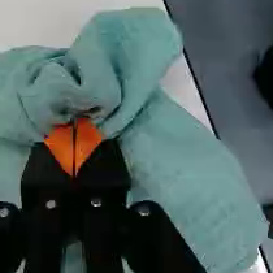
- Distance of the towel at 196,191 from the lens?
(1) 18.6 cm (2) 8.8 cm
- 1
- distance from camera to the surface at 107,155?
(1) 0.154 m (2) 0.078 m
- 1
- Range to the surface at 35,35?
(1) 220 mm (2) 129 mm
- 1
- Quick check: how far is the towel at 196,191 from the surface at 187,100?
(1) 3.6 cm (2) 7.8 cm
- 2
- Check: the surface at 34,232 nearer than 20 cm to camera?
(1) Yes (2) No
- 1
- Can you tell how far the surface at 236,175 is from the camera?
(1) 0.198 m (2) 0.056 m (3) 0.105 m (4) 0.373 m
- 1
